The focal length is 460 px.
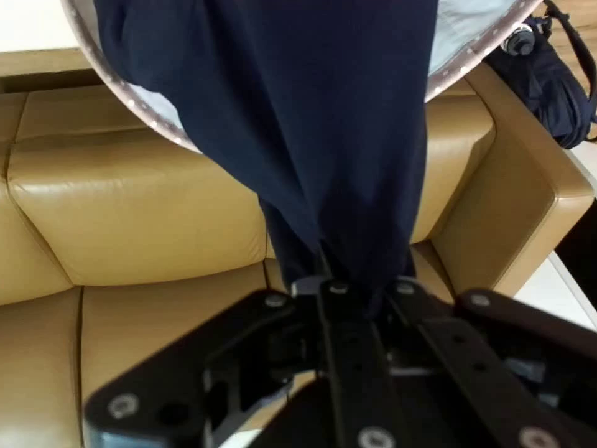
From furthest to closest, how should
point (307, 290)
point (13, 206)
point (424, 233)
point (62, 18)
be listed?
1. point (424, 233)
2. point (13, 206)
3. point (62, 18)
4. point (307, 290)

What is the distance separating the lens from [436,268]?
4.996 feet

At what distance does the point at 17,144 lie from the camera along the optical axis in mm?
1019

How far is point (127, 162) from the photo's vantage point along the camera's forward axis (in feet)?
3.358

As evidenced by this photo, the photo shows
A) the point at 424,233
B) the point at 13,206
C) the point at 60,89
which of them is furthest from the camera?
the point at 424,233

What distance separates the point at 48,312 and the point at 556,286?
70.88 inches

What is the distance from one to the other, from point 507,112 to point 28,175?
1.149 meters

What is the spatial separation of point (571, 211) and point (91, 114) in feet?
3.752

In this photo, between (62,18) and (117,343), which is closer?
(62,18)

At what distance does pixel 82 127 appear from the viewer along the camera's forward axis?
3.507 feet

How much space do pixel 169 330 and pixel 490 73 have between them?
115.2 centimetres

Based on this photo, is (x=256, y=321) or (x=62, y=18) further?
(x=62, y=18)

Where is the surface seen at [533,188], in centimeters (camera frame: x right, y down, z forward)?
(53.4, -8.0, 108.2)

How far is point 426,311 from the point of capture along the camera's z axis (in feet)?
0.390

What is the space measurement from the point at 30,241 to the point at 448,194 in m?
1.129

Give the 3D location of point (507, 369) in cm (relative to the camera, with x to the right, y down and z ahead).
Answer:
(4.0, 2.8, 9.2)

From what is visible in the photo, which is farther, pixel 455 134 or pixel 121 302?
pixel 121 302

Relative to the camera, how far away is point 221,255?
52.57 inches

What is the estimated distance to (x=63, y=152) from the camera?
39.94 inches

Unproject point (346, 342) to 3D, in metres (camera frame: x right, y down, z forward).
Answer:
(0.010, 0.025, 0.097)

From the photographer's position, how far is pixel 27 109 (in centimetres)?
110.0

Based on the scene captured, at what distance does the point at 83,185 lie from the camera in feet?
3.335

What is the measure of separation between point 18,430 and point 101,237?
59.9 centimetres
